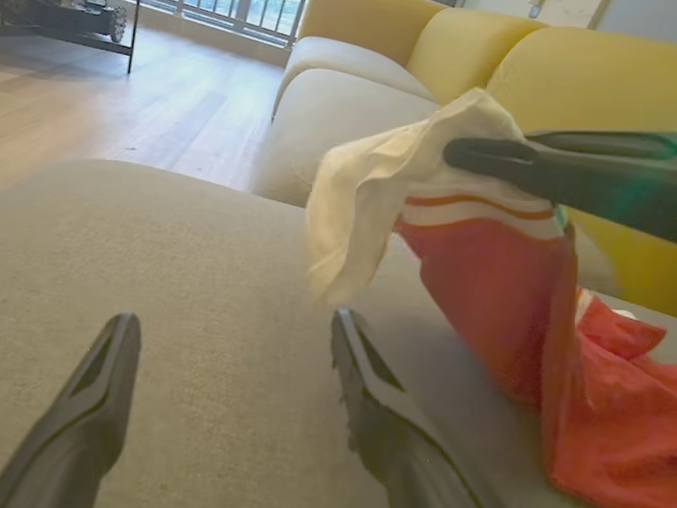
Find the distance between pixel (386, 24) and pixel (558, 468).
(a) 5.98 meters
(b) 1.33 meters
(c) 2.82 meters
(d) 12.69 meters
(c)
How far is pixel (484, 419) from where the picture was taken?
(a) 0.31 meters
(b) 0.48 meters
(a)
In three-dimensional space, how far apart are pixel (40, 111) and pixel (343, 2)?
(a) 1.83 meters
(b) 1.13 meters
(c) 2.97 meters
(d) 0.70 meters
(a)
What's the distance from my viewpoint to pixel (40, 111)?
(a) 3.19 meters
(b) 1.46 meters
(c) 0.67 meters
(b)
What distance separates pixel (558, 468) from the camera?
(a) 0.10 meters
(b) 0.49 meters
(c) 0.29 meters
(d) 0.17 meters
(c)
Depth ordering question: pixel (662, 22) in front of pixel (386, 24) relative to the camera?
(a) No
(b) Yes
(b)
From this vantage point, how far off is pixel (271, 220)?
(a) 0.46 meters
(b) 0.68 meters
(a)
